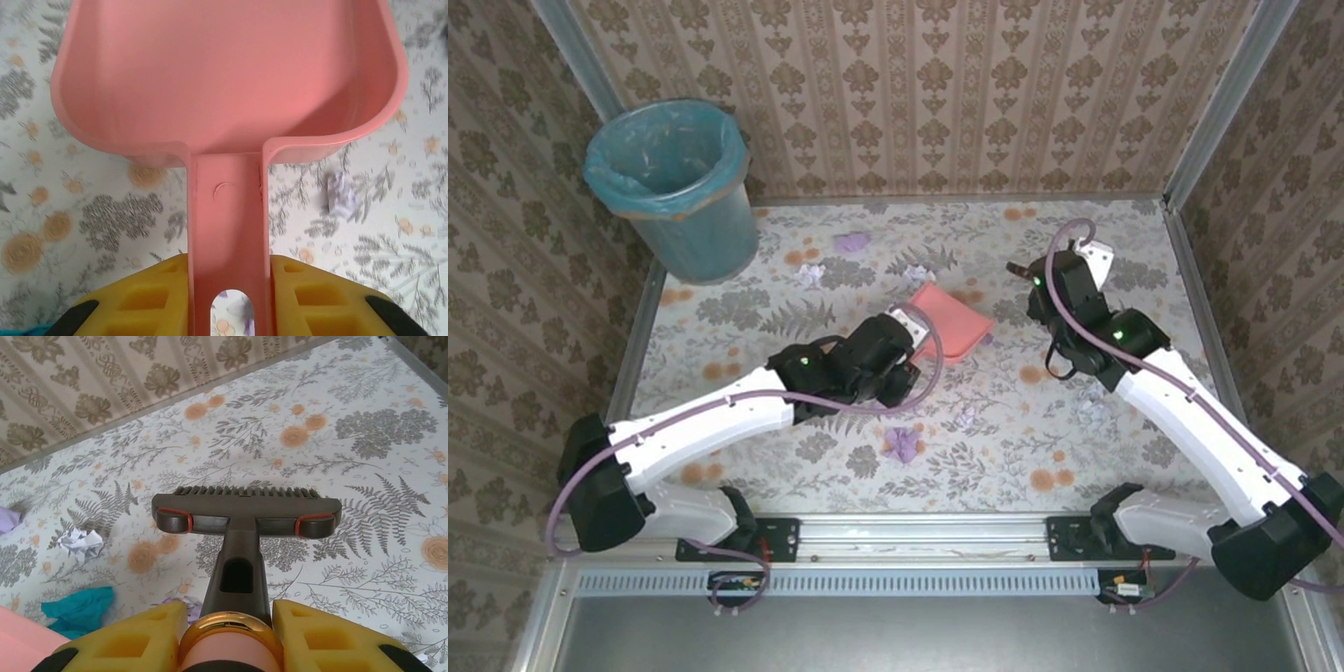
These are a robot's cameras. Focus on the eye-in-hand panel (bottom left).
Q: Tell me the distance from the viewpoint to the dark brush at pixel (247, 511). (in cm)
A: 18.8
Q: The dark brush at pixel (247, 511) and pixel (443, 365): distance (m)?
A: 0.494
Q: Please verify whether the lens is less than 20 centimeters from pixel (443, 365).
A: No
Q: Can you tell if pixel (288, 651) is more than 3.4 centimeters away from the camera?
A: Yes
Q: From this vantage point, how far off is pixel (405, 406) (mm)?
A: 409
